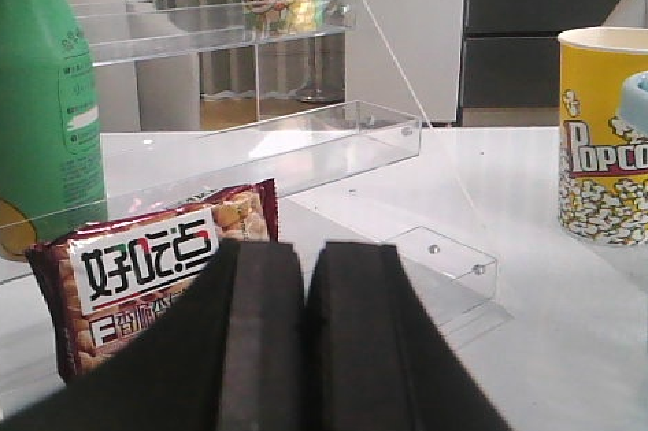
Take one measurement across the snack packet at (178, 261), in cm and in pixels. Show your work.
Actual size ≈ 14.1 cm
Edge pixels: (51, 312), (277, 223)
Apparent size = sqrt((277 - 51)^2 + (312 - 223)^2) = 243 px
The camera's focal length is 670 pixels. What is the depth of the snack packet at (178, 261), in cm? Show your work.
Distance from the camera = focal length * actual size / apparent size = 670 * 14.1 / 243 = 38.9 cm
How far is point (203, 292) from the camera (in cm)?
9.3
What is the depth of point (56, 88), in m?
0.358
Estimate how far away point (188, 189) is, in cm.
41.9
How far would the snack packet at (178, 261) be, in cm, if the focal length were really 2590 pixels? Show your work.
Distance from the camera = focal length * actual size / apparent size = 2590 * 14.1 / 243 = 150.3 cm
